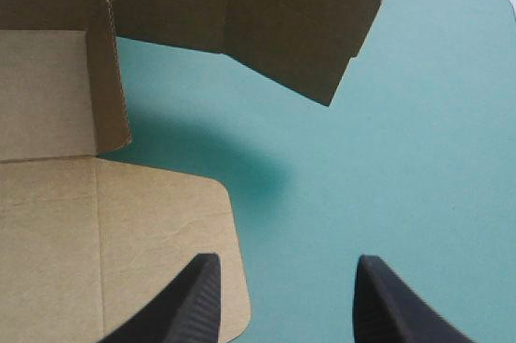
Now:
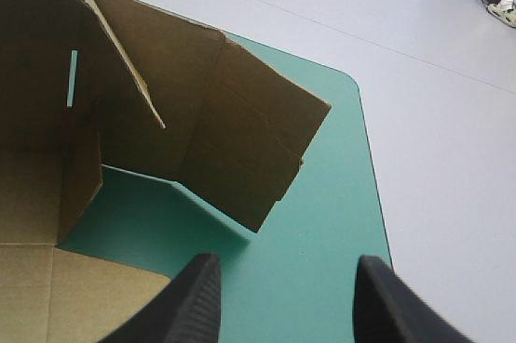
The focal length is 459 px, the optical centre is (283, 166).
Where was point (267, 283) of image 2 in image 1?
[412, 248]
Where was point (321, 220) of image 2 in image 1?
[472, 174]
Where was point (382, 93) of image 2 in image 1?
out of view
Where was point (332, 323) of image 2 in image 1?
[489, 297]
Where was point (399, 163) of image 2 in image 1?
out of view
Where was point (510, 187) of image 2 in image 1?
out of view
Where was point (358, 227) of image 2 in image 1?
out of view
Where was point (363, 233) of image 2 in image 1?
out of view
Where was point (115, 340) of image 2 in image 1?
on the gripper
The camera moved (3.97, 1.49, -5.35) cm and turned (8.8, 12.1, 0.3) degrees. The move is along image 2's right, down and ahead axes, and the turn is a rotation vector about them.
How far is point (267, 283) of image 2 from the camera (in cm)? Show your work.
Match in image 1: (412, 248)
Lens distortion: small
Corrected for the turn = (412, 248) rotated by (-8.8, -12.1, -0.3) degrees = (315, 319)
Shift in x = 315 - 267 = 48 px
Pixels from centre = 315 - 283 = 32 px
Depth = (focal length * move right - pixels from centre * move ahead) / shift = (459 * 3.97 - 32 * (-5.35)) / 48 = (1822.23 - (-171.2)) / 48 = 1993.43 / 48 = 41.5 cm
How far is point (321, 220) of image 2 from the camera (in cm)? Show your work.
Match in image 1: (472, 174)
Lens distortion: small
Corrected for the turn = (472, 174) rotated by (-8.8, -12.1, -0.3) degrees = (368, 242)
Shift in x = 368 - 321 = 47 px
Pixels from centre = 368 - 283 = 85 px
Depth = (focal length * move right - pixels from centre * move ahead) / shift = (459 * 3.97 - 85 * (-5.35)) / 47 = (1822.23 - (-454.75)) / 47 = 2276.98 / 47 = 48.4 cm
